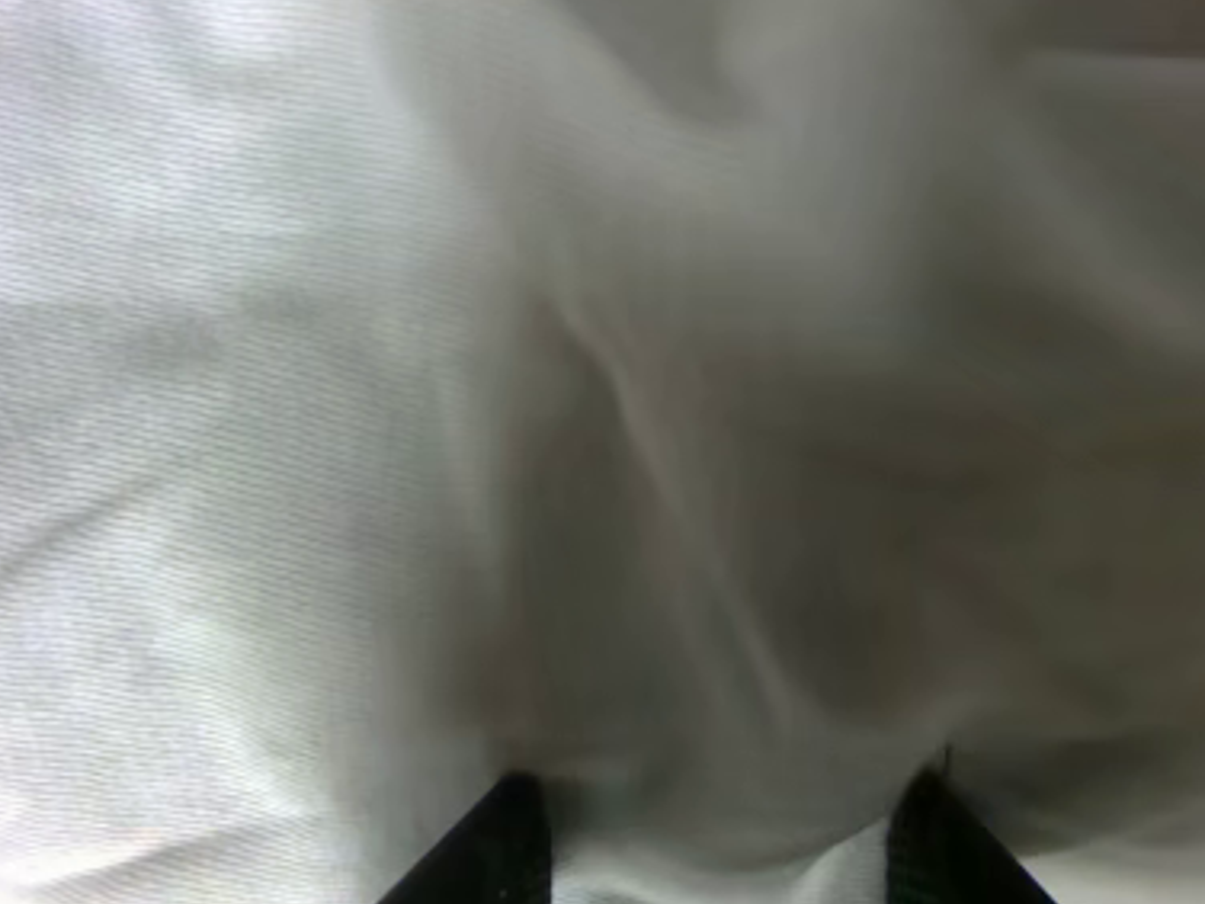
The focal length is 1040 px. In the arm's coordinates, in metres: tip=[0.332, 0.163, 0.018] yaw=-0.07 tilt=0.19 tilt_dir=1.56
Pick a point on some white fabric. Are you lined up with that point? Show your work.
White fabric: at (690, 354)
Going straight down, the gripper lands at: (722, 769)
Gap right in the image ~ -0.003 m
Gap up in the image ~ 0.044 m
Image right, in the arm's axes = (cos(yaw), sin(yaw)) = (cos(-0.07), sin(-0.07)) = (0.998, -0.070)
Image up, in the arm's axes = (-sin(yaw), cos(yaw)) = (0.070, 0.998)
Move = gap right * image right + gap up * image up = -0.003 * (0.998, -0.070) + 0.044 * (0.070, 0.998) = (0.000, 0.044) m
Goal = tip + move = (0.332, 0.163) + (0.000, 0.044) = (0.332, 0.207) m
Distance to move = sqrt(0.000**2 + 0.044**2) = 0.044 m
Lined up (within 0.02 m)? 0.044 >= 0.02, so no
